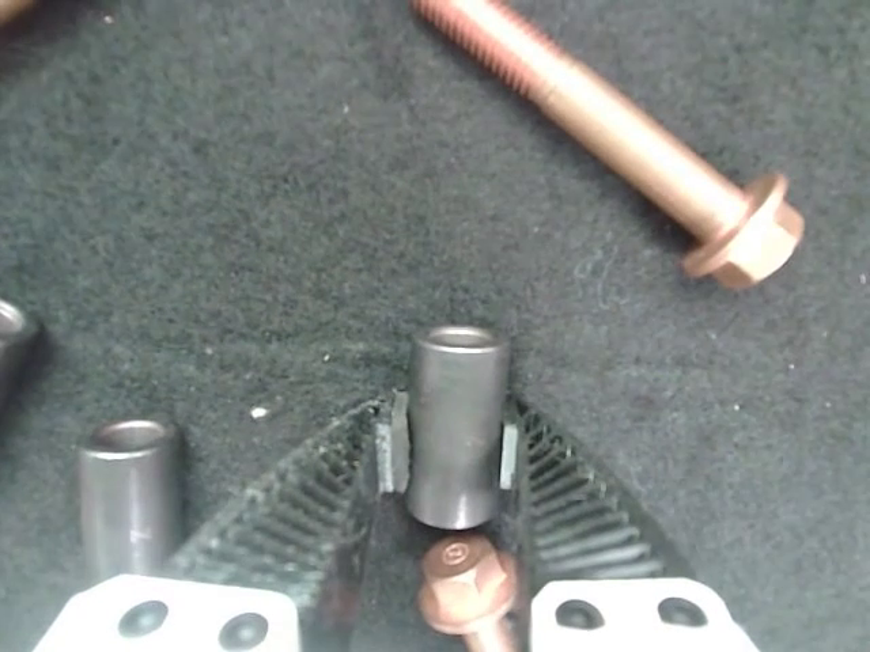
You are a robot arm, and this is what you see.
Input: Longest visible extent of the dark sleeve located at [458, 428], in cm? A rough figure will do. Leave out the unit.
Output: 4
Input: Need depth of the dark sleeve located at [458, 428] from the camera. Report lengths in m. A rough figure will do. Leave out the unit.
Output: 0.11
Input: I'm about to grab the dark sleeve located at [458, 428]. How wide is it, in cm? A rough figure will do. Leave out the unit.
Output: 2
